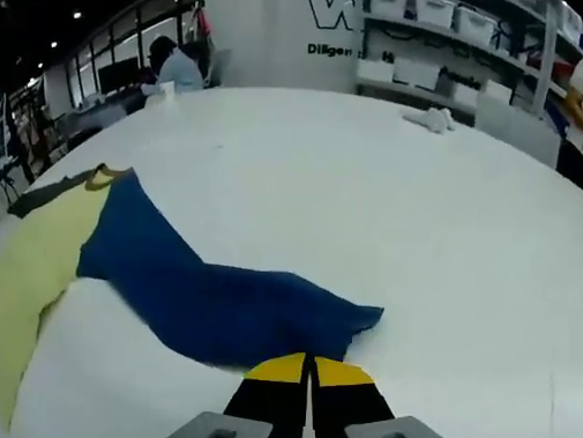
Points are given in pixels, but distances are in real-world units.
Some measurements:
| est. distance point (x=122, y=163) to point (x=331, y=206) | 0.41 m |
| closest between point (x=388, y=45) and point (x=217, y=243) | Point (x=217, y=243) |
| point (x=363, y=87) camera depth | 2.00 m |
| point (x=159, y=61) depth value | 1.58 m |
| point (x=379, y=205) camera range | 0.27 m |
